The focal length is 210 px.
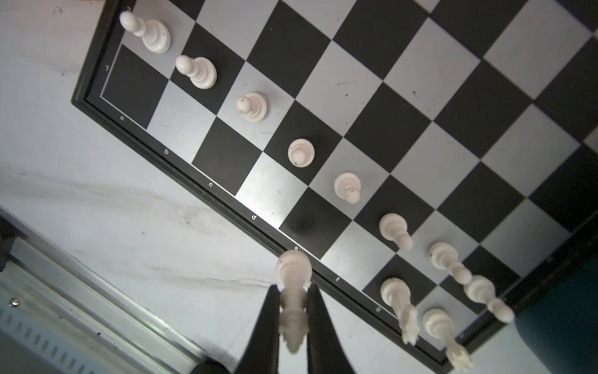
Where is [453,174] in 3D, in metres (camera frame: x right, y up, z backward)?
(0.096, 0.001, -0.124)

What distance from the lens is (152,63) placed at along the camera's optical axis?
129 mm

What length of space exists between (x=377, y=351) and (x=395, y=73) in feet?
0.67

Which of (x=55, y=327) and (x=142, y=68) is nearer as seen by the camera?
(x=142, y=68)

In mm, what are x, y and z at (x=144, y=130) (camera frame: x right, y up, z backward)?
(-97, 29, -139)

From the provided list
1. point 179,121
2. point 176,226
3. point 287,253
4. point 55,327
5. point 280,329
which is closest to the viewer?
point 280,329

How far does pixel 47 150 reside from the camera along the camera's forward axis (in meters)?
0.17

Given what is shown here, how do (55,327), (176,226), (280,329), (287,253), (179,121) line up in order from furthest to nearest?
(55,327) > (176,226) > (179,121) > (287,253) > (280,329)

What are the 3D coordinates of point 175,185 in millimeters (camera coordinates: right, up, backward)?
(-92, -7, -167)

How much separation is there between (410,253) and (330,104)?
0.10 metres

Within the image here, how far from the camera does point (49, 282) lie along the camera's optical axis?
20.4 centimetres

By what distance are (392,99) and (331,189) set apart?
0.198 ft

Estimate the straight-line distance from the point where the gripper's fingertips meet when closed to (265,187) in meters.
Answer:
0.06

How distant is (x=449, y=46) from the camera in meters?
0.11

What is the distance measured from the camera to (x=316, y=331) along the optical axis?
0.07 meters

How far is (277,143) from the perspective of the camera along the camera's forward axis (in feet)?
0.43

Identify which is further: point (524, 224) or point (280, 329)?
point (524, 224)

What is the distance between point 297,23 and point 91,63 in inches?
5.18

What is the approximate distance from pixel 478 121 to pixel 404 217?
0.07 metres

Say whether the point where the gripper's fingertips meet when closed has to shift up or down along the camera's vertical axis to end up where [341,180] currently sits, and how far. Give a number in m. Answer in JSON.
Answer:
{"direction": "up", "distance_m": 0.048}

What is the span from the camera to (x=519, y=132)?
0.381 feet

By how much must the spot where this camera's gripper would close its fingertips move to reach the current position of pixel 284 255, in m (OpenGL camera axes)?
(-0.003, 0.011, -0.019)

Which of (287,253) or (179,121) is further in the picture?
(179,121)

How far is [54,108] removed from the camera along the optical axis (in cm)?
16.5

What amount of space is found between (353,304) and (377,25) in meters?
0.16

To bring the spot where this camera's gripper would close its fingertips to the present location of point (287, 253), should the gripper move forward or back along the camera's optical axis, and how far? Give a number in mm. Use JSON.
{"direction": "forward", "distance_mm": 20}

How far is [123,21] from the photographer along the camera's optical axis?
10.3cm
